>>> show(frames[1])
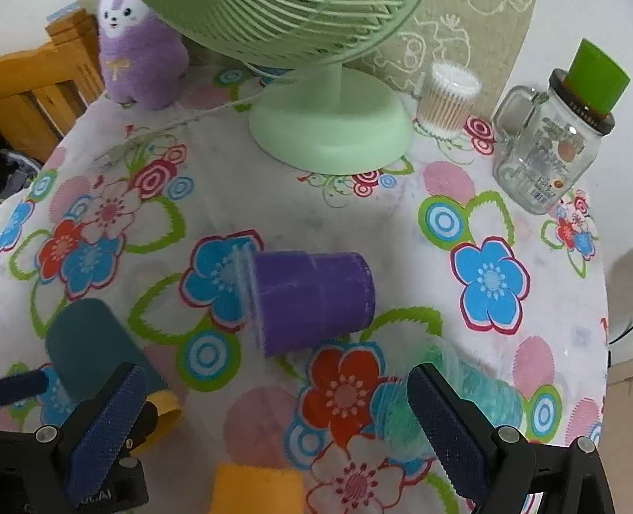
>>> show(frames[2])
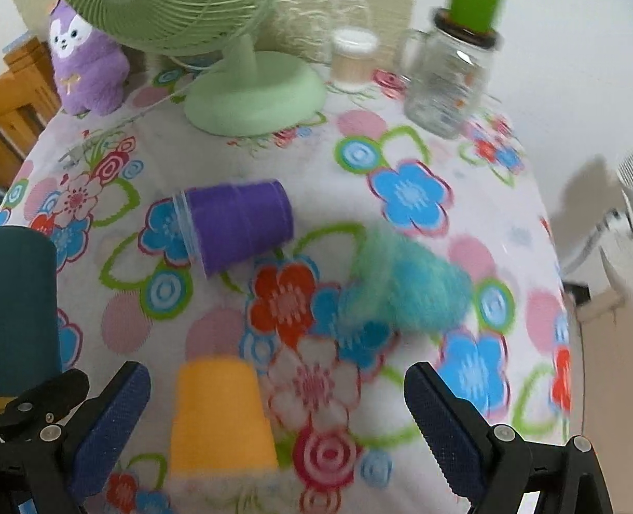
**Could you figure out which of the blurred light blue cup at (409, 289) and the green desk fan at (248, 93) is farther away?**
The green desk fan

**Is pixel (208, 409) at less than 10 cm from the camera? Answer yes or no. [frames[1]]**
No

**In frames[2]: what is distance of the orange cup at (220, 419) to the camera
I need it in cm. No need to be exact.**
15 cm

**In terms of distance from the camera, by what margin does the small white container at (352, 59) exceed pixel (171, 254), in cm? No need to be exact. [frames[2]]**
6 cm

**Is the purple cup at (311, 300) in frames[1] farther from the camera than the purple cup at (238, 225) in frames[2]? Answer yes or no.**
No

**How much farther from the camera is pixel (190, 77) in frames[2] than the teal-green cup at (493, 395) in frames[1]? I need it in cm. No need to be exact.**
24 cm

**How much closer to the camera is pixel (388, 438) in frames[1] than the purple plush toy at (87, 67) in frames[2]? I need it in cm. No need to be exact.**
10 cm

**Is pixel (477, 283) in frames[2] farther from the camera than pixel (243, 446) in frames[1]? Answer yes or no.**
Yes

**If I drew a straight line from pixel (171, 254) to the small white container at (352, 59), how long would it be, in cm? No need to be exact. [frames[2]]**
30 cm

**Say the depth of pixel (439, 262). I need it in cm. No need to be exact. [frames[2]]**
20 cm

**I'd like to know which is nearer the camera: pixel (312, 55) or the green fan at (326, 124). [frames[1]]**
Pixel (312, 55)

